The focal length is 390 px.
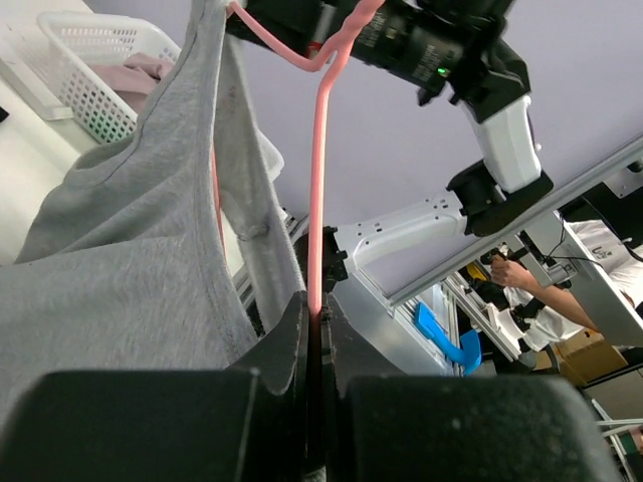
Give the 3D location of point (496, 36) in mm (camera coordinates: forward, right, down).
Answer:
(331, 148, -178)

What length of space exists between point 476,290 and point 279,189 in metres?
1.00

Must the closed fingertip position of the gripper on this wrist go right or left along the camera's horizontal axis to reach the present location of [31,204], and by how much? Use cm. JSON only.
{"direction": "left", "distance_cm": 33.5}

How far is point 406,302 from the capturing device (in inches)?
41.50

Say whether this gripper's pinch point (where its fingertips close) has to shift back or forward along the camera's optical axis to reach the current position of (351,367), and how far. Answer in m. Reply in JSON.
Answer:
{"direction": "back", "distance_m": 0.075}

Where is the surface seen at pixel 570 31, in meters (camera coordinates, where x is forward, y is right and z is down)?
(0.666, 0.425, -0.367)

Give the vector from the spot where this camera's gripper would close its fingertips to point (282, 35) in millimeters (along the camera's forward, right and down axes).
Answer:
(179, -32, -196)

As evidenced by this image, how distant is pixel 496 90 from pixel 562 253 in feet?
2.46

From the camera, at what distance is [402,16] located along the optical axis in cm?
31.9

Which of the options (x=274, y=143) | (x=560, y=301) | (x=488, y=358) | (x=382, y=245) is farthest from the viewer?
(x=488, y=358)

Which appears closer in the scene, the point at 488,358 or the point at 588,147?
the point at 588,147

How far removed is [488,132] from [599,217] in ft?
2.05

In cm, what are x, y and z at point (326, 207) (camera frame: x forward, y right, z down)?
(93.2, 0.7, -8.9)

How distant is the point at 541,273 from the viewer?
965mm

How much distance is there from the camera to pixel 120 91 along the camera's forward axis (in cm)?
56.5

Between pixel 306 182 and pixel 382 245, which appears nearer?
pixel 382 245

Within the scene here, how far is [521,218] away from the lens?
825 mm

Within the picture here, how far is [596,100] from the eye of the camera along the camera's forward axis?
70.3 centimetres

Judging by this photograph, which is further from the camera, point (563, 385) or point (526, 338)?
point (526, 338)

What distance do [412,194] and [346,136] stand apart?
0.19m

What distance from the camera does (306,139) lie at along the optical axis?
0.86 metres

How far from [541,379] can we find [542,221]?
1060 millimetres

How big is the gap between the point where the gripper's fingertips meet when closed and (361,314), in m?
0.71

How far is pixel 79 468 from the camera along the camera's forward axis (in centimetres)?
2.9

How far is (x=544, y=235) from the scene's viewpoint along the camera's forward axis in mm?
964

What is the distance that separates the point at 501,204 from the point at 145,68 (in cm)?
56.9

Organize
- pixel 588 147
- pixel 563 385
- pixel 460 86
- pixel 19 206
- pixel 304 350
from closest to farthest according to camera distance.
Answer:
pixel 563 385, pixel 304 350, pixel 460 86, pixel 19 206, pixel 588 147
